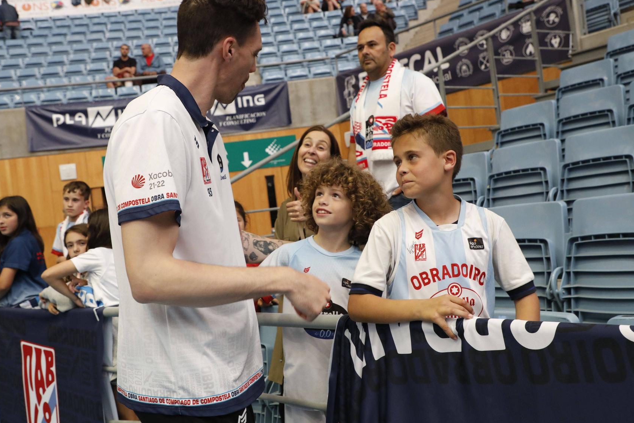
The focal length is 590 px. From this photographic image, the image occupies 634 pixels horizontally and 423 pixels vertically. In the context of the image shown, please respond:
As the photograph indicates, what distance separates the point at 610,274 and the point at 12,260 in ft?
10.3

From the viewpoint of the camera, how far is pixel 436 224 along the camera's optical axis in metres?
1.69

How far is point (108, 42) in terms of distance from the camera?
1205 cm

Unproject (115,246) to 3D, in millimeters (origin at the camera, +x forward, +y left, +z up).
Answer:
(1174, 408, -71)

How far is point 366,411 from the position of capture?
52.5 inches

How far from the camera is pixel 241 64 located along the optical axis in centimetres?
119

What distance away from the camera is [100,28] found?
12676 mm

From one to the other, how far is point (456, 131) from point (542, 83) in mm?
4793

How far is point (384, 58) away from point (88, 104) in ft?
22.9

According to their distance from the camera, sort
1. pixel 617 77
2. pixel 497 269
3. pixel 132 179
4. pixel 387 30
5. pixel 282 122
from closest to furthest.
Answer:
1. pixel 132 179
2. pixel 497 269
3. pixel 387 30
4. pixel 617 77
5. pixel 282 122

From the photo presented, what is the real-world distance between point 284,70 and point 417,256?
9.23 meters

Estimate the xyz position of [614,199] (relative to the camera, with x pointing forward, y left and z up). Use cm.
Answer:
(301, -151, 6)

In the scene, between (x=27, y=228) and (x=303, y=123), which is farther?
(x=303, y=123)

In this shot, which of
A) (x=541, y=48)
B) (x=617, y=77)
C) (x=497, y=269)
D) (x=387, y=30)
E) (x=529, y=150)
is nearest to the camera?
(x=497, y=269)

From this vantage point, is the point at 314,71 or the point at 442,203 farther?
the point at 314,71

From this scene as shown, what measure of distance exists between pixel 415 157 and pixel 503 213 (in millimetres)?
1943

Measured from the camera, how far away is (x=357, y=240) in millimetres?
2077

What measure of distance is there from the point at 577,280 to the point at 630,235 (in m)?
0.34

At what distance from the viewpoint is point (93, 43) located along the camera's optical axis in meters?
11.8

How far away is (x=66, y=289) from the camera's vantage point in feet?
8.26

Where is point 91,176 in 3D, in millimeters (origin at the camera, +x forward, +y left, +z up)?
(8979, 3494, 547)

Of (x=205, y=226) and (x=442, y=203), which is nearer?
(x=205, y=226)

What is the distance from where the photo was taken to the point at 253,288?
3.46 ft
